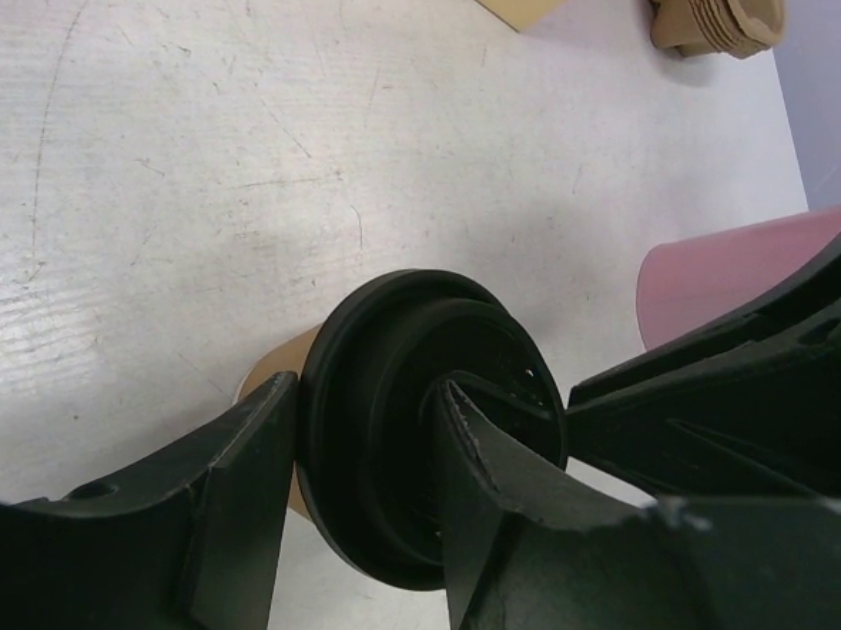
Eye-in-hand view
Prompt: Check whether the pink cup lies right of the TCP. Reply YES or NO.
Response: YES

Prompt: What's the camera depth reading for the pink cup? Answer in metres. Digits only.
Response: 0.36

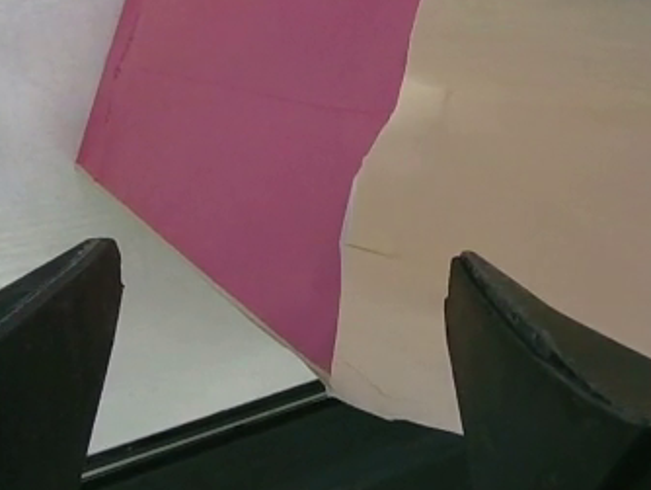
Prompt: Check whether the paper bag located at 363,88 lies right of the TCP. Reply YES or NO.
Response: YES

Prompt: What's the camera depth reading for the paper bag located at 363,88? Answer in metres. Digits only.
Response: 0.17

